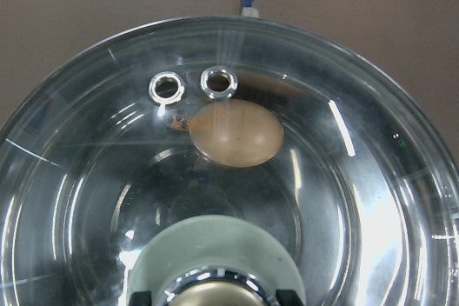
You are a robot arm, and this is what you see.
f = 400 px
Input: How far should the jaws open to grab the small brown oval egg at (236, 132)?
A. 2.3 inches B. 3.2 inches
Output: A. 2.3 inches
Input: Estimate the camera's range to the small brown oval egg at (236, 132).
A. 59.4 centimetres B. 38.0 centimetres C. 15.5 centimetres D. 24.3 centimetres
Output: D. 24.3 centimetres
